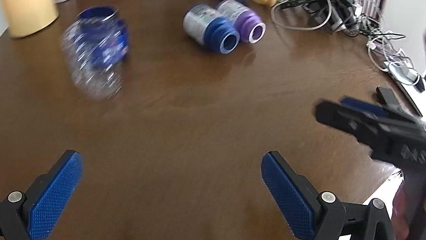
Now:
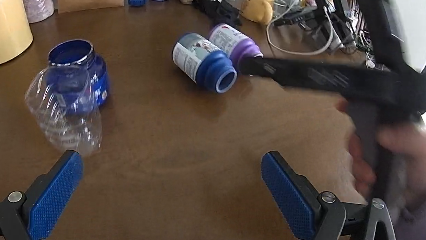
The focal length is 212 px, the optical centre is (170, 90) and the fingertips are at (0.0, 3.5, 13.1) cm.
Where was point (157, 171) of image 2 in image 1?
[168, 109]
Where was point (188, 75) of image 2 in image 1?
[196, 39]
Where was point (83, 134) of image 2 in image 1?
[105, 81]
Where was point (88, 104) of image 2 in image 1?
[112, 54]
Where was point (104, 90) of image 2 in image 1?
[125, 46]
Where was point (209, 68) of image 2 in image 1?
[214, 31]
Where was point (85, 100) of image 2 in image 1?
[110, 51]
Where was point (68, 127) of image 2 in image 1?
[94, 72]
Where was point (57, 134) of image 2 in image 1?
[83, 79]
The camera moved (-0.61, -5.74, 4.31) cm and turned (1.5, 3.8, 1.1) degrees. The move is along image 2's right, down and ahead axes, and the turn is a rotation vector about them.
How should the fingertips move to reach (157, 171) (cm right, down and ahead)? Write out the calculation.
Match in image 1: (168, 109)
Lens distortion: too large to triangulate
Estimated depth ≈ 22.2 cm
Right of the camera ≈ -1.5 cm
Down from the camera ≈ 9.0 cm
Offset = (right, down, depth) - fingertips = (-1.5, 9.0, 22.2) - (0.0, 3.5, 13.1) = (-1.5, 5.5, 9.1) cm
Between the fingers? no
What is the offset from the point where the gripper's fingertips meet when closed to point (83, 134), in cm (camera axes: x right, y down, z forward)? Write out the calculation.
Match in image 1: (105, 81)
Lens distortion: too large to triangulate
Estimated depth ≈ 21.7 cm
Right of the camera ≈ -9.6 cm
Down from the camera ≈ 4.9 cm
Offset = (right, down, depth) - fingertips = (-9.6, 4.9, 21.7) - (0.0, 3.5, 13.1) = (-9.6, 1.4, 8.6) cm
Between the fingers? no
